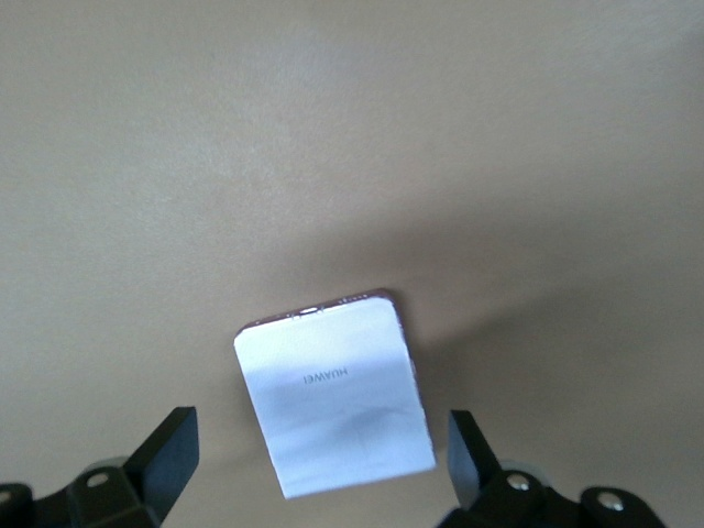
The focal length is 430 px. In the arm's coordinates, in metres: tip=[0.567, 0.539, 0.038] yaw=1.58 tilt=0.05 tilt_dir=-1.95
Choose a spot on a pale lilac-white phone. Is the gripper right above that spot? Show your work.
Pale lilac-white phone: pixel (334, 395)
Going straight down, the gripper lands at: (332, 396)
Gap right in the picture ≈ 0.001 m
Gap up in the picture ≈ 0.000 m
Picture right, in the arm's axes = (cos(yaw), sin(yaw)) = (cos(1.58), sin(1.58)) = (-0.009, 1.000)
Picture up, in the arm's axes = (-sin(yaw), cos(yaw)) = (-1.000, -0.009)
Move = gap right · picture right + gap up · picture up = 0.001 · (-0.009, 1.000) + 0.000 · (-1.000, -0.009) = (0.000, 0.001) m
Target = tip + move = (0.567, 0.539) + (0.000, 0.001) = (0.567, 0.540) m
Distance to move = √(0.000² + 0.001²) = 0.001 m
Lined up (within 0.02 m)? 0.001 < 0.02, so yes
